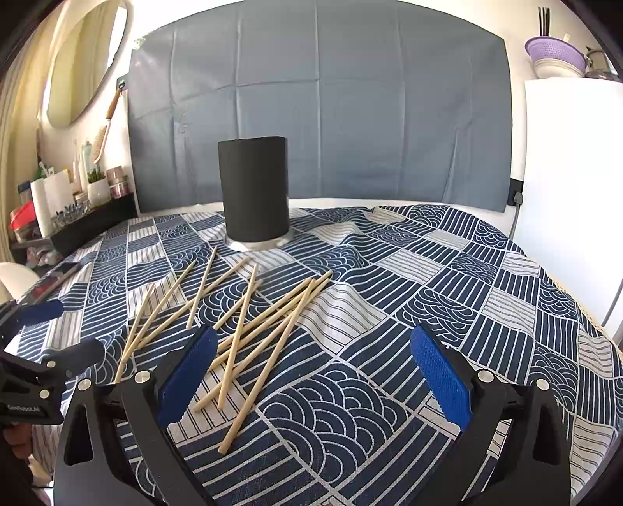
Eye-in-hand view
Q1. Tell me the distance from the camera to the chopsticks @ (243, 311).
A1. Its depth is about 21.0 centimetres.

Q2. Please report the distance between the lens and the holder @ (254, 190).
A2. Roughly 31.9 centimetres.

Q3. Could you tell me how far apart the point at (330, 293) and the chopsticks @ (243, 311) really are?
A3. That's roughly 9.1 centimetres.

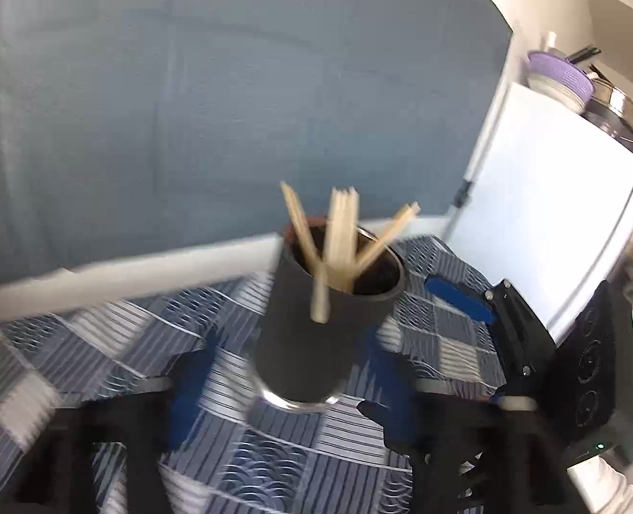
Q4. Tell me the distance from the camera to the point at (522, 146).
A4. Its depth is about 66.1 centimetres.

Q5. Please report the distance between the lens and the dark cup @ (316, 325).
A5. Roughly 20.2 centimetres.

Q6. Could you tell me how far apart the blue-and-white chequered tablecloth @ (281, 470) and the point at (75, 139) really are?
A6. That's roughly 38.5 centimetres.

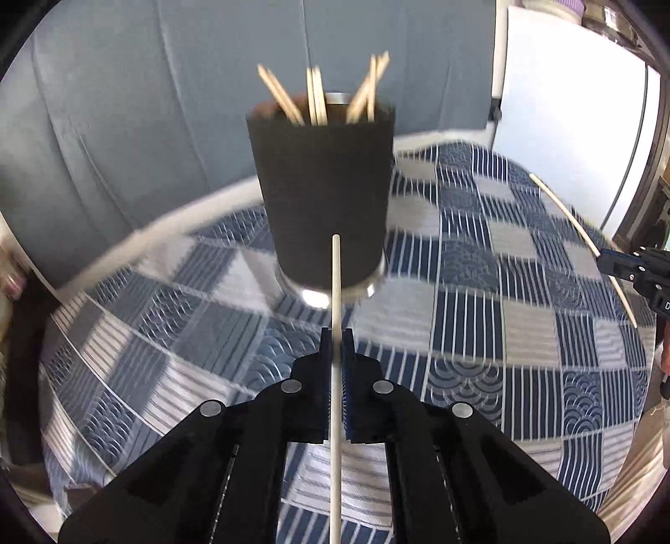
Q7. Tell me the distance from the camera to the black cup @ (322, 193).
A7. Its depth is about 15.9 centimetres.

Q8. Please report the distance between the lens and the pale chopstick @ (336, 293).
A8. Roughly 14.6 centimetres.

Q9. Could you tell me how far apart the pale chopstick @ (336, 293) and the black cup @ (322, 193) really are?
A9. That's roughly 6.4 centimetres.

